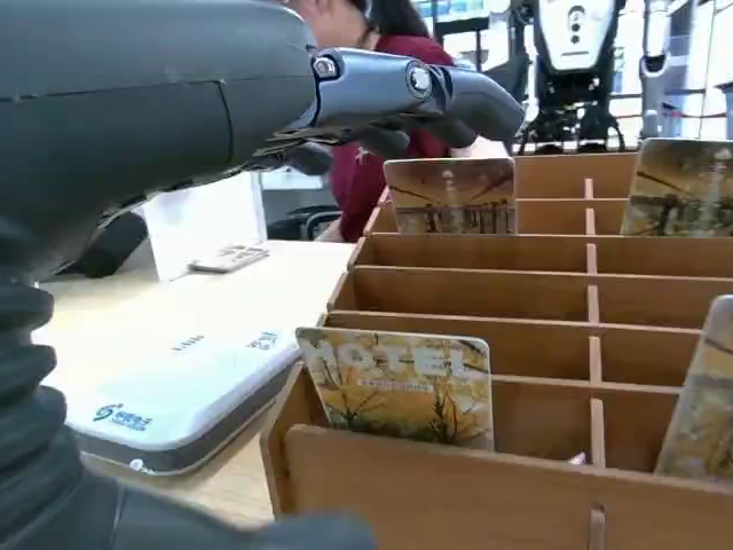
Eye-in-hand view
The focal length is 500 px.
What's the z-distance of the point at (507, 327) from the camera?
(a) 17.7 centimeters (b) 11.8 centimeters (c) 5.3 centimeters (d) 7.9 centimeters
a
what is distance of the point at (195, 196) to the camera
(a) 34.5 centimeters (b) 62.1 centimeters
b
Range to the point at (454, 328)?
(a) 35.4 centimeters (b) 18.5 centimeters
b
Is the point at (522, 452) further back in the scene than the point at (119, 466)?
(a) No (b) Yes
a
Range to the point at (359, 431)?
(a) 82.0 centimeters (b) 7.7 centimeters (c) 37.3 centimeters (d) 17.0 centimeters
d
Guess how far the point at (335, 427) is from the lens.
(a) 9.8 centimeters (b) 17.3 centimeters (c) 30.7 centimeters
b
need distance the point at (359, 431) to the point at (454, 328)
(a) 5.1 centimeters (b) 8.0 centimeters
a
